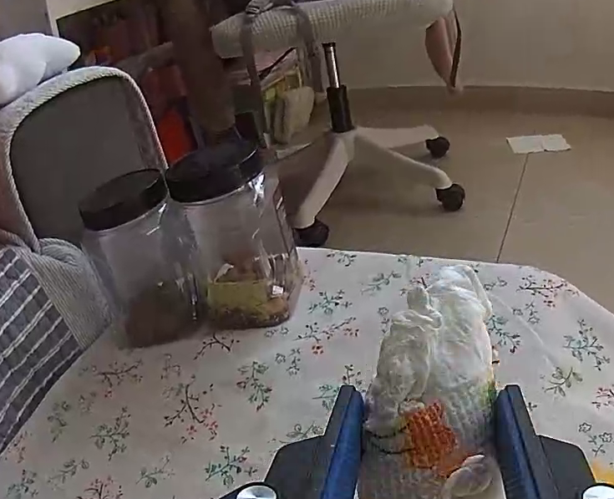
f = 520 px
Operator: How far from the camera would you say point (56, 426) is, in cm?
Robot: 44.5 cm.
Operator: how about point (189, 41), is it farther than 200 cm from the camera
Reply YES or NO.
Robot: NO.
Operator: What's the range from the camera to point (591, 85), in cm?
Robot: 146.9 cm.
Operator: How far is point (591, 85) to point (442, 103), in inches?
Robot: 20.7 in.
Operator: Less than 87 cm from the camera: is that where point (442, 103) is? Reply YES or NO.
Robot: NO.
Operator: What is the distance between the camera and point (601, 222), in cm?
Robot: 96.8 cm.
